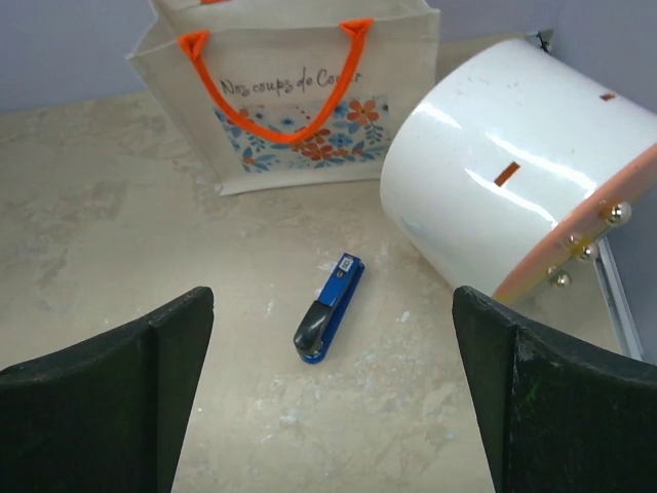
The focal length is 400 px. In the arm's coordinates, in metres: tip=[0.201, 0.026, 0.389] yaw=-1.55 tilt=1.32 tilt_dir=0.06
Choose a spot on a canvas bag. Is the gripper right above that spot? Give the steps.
Canvas bag: pixel (242, 72)
Where the gripper would land: (391, 392)
Error right in the image ~ -0.139 m
Error up in the image ~ 0.339 m
Image right, in the arm's axes = (cos(yaw), sin(yaw)) = (cos(-1.55), sin(-1.55)) = (0.021, -1.000)
Image up, in the arm's axes = (-sin(yaw), cos(yaw)) = (1.000, 0.021)
Move = error right * image right + error up * image up = -0.139 * (0.021, -1.000) + 0.339 * (1.000, 0.021) = (0.336, 0.146) m
New position = tip + move = (0.201, 0.026) + (0.336, 0.146) = (0.537, 0.172) m
Distance to move = sqrt(0.336**2 + 0.146**2) = 0.366 m
Lined up (within 0.02 m)? 0.366 >= 0.02, so no
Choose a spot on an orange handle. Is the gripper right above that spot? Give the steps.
Orange handle: pixel (192, 41)
Where the gripper would land: (391, 392)
Error right in the image ~ -0.177 m
Error up in the image ~ 0.339 m
Image right, in the arm's axes = (cos(yaw), sin(yaw)) = (cos(-1.55), sin(-1.55)) = (0.021, -1.000)
Image up, in the arm's axes = (-sin(yaw), cos(yaw)) = (1.000, 0.021)
Move = error right * image right + error up * image up = -0.177 * (0.021, -1.000) + 0.339 * (1.000, 0.021) = (0.335, 0.184) m
New position = tip + move = (0.201, 0.026) + (0.335, 0.184) = (0.536, 0.210) m
Distance to move = sqrt(0.335**2 + 0.184**2) = 0.382 m
Lined up (within 0.02 m)? 0.382 >= 0.02, so no
